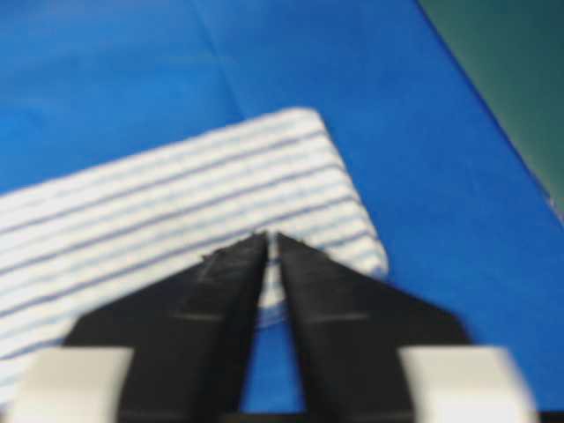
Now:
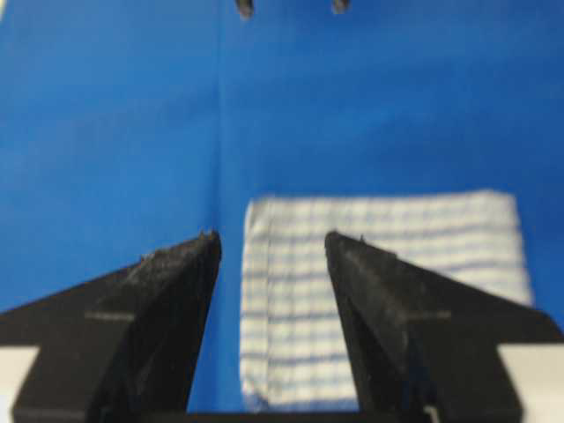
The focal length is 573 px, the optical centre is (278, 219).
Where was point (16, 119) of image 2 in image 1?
out of view
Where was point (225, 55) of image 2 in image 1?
out of view
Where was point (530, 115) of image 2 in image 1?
[185, 102]
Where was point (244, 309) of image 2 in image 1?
out of view
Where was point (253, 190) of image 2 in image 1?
out of view
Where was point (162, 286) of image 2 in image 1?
on the gripper
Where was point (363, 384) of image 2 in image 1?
on the gripper
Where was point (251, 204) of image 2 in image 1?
out of view
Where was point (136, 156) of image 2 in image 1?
out of view
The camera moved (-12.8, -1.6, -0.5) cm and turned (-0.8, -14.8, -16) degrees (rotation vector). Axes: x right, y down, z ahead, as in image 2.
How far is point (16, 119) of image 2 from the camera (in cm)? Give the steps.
Same point in image 1: out of view, so can't triangulate
Estimated depth ≈ 50.4 cm
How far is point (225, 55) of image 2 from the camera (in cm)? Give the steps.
Same point in image 1: out of view, so can't triangulate
Estimated depth ≈ 51.4 cm
